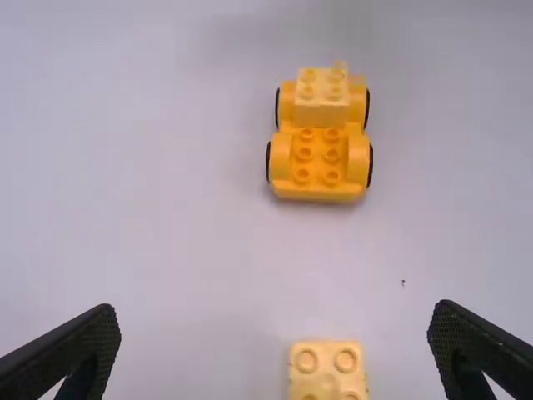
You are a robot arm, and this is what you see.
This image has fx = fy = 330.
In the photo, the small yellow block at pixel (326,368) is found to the right of the gripper.
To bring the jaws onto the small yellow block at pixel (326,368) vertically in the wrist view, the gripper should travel 5 cm down.
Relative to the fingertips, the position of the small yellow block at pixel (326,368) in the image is lower.
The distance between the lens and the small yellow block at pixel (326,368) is 13 cm.
